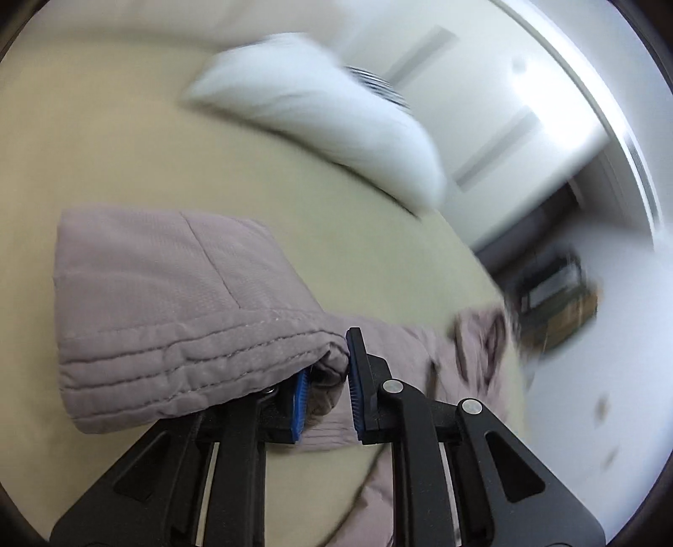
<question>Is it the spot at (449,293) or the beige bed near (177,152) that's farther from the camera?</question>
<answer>the spot at (449,293)</answer>
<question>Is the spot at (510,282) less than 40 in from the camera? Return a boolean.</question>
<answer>false</answer>
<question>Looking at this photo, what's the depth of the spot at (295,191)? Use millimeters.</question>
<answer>around 452 mm</answer>
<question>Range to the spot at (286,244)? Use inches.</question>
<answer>around 14.0 in</answer>
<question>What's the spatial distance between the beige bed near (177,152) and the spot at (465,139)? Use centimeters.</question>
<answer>around 204.9 cm</answer>
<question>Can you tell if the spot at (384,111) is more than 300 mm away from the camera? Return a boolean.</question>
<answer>true</answer>
